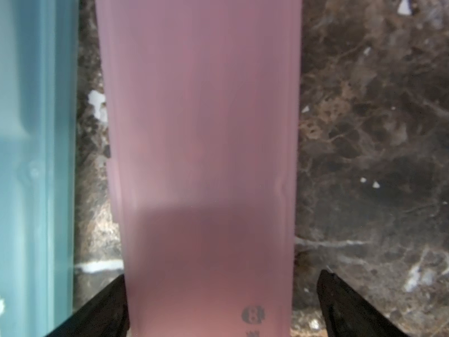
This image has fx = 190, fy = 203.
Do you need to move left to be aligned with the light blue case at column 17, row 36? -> yes
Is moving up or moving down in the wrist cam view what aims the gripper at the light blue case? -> It's up.
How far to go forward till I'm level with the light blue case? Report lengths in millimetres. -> 31 millimeters.
